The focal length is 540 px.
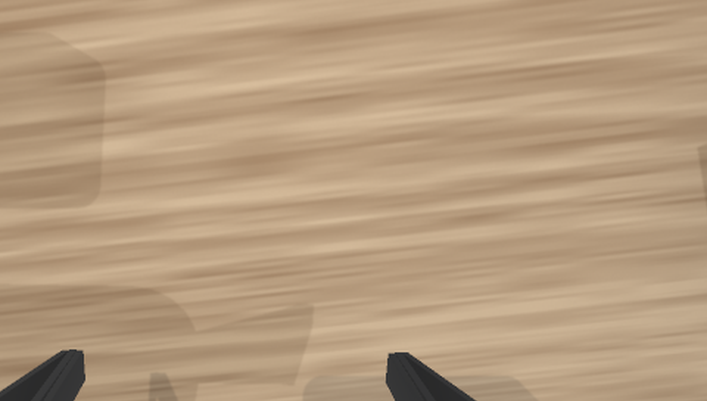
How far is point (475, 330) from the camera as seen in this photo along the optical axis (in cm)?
18.6

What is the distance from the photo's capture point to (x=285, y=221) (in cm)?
16.6

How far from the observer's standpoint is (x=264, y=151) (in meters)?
0.160

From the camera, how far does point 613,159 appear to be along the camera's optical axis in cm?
18.1

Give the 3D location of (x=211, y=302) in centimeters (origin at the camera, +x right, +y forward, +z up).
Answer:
(-4.6, 16.7, -3.3)

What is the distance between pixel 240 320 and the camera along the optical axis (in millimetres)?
170

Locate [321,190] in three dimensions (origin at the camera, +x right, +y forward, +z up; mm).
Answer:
(-11, 166, 3)

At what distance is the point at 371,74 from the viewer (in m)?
0.162

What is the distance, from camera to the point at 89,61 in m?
0.146

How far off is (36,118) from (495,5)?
0.134 metres

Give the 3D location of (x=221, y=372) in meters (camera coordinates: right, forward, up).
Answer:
(-0.045, 0.172, -0.058)

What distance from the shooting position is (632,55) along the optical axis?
175 mm

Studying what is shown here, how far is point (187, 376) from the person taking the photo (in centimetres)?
17.0

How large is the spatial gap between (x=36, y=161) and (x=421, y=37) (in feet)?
0.386
